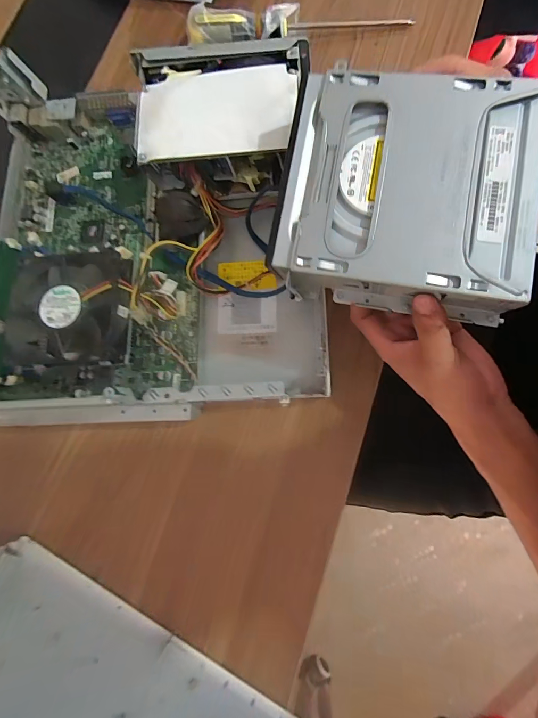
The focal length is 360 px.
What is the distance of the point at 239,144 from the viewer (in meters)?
0.283

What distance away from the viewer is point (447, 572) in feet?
3.078

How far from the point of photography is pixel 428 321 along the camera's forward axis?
0.232m

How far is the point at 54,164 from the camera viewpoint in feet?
1.304

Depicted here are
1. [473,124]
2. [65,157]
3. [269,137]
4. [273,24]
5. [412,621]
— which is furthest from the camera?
[412,621]

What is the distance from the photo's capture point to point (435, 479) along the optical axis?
48.0cm

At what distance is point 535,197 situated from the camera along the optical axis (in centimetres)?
19.5

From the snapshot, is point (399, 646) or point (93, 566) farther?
point (399, 646)

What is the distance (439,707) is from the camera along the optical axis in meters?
0.910

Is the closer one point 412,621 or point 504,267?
point 504,267

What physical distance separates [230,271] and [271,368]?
108 mm

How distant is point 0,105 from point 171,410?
35.8 cm

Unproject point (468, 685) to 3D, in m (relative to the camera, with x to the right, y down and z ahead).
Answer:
(0.465, 0.719, 0.901)

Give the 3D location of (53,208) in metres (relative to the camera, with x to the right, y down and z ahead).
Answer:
(-0.227, -0.169, 0.393)

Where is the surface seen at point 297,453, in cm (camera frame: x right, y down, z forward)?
(3.0, 7.8, 34.0)

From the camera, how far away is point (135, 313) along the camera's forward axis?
31.5 cm

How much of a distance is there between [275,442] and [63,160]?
38.2 centimetres

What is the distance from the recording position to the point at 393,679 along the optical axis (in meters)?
0.947

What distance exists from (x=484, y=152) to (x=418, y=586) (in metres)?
1.036

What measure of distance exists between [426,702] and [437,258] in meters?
1.120

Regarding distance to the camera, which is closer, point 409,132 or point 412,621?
point 409,132

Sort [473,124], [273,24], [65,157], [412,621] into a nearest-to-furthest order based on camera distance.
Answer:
[473,124] < [273,24] < [65,157] < [412,621]

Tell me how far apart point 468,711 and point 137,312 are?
1.137 meters
